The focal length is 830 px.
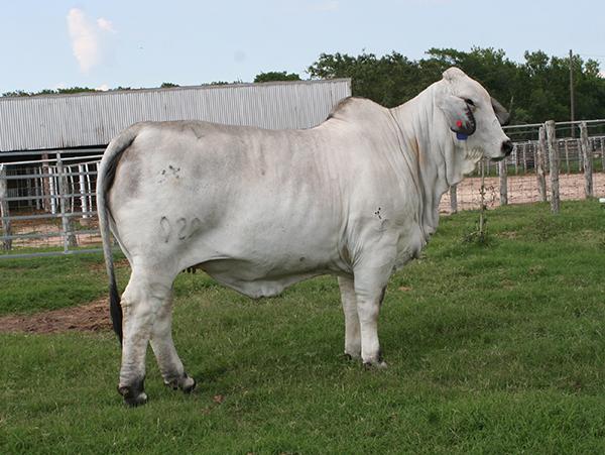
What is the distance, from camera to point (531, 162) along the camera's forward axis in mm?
36219

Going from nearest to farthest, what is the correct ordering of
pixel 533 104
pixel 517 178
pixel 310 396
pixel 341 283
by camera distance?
pixel 310 396
pixel 341 283
pixel 517 178
pixel 533 104

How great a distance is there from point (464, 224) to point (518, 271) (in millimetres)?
5169

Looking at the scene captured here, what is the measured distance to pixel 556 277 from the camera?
9.13m

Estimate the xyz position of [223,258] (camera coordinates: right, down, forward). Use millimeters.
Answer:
(-537, 212, 5637)

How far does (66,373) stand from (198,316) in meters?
2.08

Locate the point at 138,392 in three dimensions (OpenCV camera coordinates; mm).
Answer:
(-1076, 1086, 5457)

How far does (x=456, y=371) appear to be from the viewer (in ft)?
19.2

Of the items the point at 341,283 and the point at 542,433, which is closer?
the point at 542,433

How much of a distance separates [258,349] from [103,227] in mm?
1907

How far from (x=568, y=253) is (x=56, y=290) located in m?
6.40

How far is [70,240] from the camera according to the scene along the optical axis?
16.3 metres

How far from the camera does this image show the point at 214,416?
204 inches

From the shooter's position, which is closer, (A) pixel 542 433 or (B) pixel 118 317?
(A) pixel 542 433

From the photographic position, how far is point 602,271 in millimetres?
9305

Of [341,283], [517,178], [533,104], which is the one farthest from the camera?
[533,104]

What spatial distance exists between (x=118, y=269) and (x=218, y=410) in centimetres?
719

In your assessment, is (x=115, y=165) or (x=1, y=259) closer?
(x=115, y=165)

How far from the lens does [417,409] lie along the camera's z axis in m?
4.96

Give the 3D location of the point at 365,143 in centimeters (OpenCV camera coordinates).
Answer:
(47, -63, 623)

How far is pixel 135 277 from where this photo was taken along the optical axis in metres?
5.41

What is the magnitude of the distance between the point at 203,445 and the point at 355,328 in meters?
2.23

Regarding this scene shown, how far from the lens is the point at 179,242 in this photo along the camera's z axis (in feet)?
17.9
